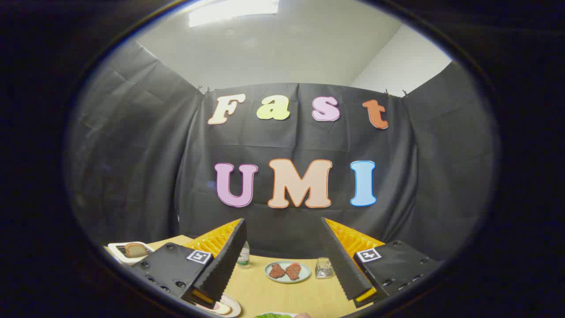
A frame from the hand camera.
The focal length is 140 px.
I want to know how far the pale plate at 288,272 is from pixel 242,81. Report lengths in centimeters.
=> 288.6
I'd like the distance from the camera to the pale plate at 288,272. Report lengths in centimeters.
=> 46.1
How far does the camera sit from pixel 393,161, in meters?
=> 0.761
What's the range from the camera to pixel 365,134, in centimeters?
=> 83.5
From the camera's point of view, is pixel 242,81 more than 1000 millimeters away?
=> Yes.
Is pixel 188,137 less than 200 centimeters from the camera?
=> Yes.
